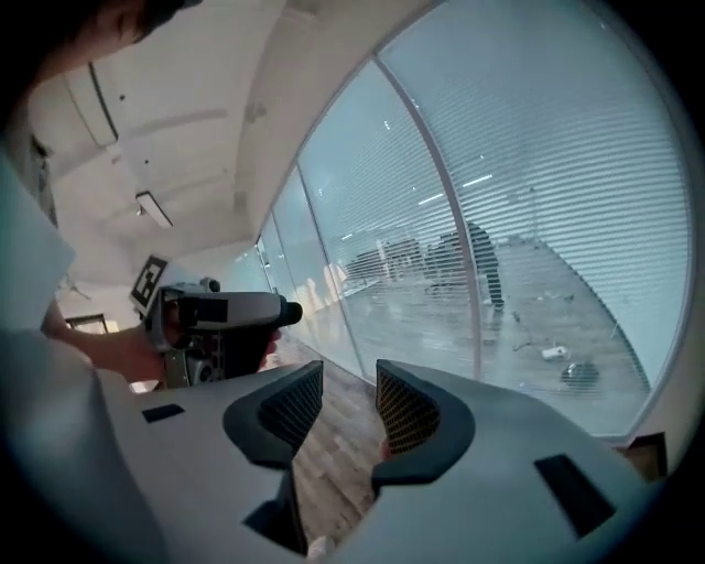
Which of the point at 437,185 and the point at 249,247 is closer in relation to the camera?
the point at 437,185

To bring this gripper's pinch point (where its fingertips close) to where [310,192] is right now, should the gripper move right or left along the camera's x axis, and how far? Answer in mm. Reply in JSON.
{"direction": "left", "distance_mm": 353}

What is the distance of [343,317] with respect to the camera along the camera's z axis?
1.648 metres

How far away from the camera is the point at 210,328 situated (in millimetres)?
120

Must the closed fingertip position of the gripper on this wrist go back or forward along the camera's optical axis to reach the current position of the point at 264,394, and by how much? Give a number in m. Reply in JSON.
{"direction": "back", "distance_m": 0.047}

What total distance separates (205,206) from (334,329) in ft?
12.953

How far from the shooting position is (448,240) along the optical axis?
70.0 cm

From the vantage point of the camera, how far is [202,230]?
3.142 meters

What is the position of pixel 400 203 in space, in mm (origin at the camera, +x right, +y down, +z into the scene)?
(278, -412, 830)

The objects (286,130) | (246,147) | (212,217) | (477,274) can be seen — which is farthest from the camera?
(212,217)

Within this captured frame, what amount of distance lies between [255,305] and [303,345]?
10.799 ft

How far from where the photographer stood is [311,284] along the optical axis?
6.566 feet

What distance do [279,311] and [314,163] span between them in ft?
5.064

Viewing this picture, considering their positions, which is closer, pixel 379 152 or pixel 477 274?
pixel 477 274

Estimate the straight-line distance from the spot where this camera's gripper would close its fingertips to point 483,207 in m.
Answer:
0.795

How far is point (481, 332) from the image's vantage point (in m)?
0.678

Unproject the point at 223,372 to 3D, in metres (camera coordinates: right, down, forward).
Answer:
(-0.139, 0.104, 0.145)

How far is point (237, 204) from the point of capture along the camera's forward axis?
3.501 m

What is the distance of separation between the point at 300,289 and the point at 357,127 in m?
2.032

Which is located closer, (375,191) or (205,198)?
(375,191)

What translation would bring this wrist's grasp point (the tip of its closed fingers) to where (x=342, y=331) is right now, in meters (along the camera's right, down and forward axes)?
(-0.065, 0.501, 1.641)

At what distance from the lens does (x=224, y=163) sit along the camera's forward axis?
2.075m

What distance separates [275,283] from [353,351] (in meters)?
2.487

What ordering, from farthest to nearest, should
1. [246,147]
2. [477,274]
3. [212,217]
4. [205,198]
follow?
[212,217] → [205,198] → [246,147] → [477,274]

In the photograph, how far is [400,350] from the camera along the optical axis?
116.3cm

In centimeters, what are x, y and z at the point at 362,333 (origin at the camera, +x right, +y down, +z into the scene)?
(13.0, 48.8, 147.4)

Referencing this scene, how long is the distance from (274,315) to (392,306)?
1.047 m
